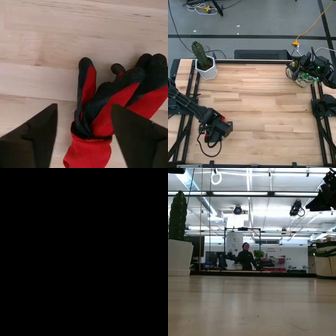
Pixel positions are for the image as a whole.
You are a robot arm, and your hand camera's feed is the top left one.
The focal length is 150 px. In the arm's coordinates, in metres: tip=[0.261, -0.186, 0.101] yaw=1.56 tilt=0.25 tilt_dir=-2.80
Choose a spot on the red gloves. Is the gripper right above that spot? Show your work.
Red gloves: at (105, 115)
Going straight down, the gripper lands at: (85, 95)
Gap right in the image ~ 0.021 m
Gap up in the image ~ -0.020 m
Image right, in the arm's axes = (cos(yaw), sin(yaw)) = (cos(1.56), sin(1.56)) = (0.011, 1.000)
Image up, in the arm's axes = (-sin(yaw), cos(yaw)) = (-1.000, 0.011)
Move = gap right * image right + gap up * image up = 0.021 * (0.011, 1.000) + (-0.020) * (-1.000, 0.011) = (0.020, 0.021) m
Goal = tip + move = (0.261, -0.186) + (0.020, 0.021) = (0.281, -0.165) m
Distance to move = sqrt(0.020**2 + 0.021**2) = 0.029 m
Lined up (within 0.02 m)? 0.029 >= 0.02, so no
